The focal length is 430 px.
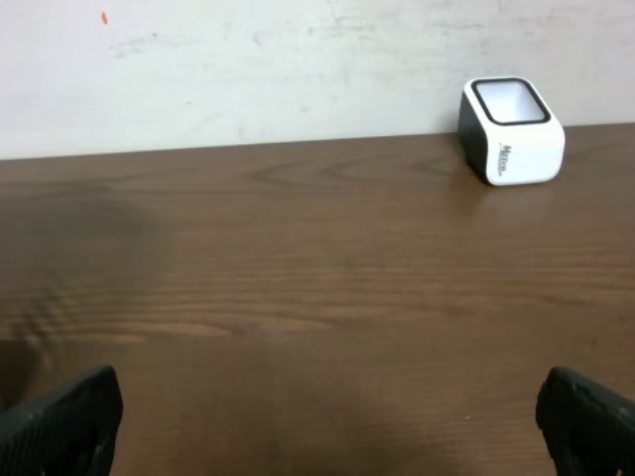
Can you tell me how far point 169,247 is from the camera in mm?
403

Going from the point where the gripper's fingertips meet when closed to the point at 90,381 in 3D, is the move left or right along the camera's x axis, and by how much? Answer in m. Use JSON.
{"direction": "left", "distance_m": 0.045}

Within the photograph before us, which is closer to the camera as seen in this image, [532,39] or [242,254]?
[242,254]

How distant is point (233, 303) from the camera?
340 millimetres

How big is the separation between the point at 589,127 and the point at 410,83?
275 mm

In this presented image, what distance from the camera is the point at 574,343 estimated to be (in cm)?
29.4

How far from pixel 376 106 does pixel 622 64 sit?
0.340m

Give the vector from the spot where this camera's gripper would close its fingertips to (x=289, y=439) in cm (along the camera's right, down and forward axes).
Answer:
(-1.7, 8.2, 15.1)

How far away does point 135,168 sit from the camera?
543 millimetres

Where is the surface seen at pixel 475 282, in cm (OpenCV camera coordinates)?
(13.0, 3.6, 34.9)

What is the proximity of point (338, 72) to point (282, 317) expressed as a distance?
0.356 m

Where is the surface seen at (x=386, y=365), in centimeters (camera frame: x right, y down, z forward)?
(4.7, 8.5, 28.6)

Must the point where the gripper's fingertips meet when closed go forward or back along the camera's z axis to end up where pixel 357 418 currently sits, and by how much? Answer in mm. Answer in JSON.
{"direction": "forward", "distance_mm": 160}

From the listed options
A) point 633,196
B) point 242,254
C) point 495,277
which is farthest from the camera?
point 633,196

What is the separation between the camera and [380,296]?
0.340 meters

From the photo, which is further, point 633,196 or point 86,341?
point 633,196

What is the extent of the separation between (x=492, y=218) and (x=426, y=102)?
8.93 inches

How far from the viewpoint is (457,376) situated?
0.277m

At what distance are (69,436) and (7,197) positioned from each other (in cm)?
52.2

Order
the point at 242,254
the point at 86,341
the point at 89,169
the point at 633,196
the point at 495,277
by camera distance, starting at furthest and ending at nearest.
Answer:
the point at 89,169 → the point at 633,196 → the point at 242,254 → the point at 495,277 → the point at 86,341

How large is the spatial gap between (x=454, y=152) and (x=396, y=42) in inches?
6.14

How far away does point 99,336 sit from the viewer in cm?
31.6

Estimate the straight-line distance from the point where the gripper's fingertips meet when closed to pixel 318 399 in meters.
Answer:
0.184

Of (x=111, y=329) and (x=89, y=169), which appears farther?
(x=89, y=169)

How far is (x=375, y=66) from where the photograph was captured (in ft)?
1.798

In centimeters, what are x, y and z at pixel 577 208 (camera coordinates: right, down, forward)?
(26.8, -3.1, 43.4)

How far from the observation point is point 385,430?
24.8 centimetres
